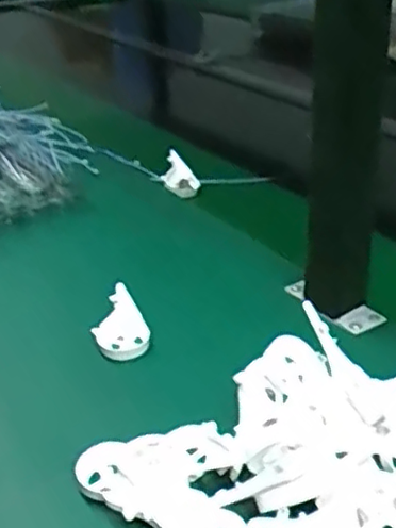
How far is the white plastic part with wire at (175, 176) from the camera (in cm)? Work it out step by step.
Edge pixels: (97, 149), (273, 179)
True span: about 24.7 cm
Span in pixels = sqrt((273 - 97)^2 + (179 - 149)^2) = 179 px
Focal length: about 720 px
Depth = focal length * true span / span in pixels = 720 * 24.7 / 179 = 99.4 cm
